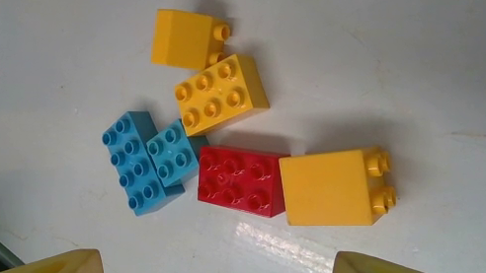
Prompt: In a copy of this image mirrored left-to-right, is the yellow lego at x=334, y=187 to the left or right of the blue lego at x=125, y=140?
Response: left

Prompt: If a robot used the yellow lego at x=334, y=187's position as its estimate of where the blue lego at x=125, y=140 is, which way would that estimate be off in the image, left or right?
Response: right

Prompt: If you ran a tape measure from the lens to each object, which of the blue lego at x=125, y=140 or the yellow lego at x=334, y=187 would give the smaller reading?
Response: the yellow lego

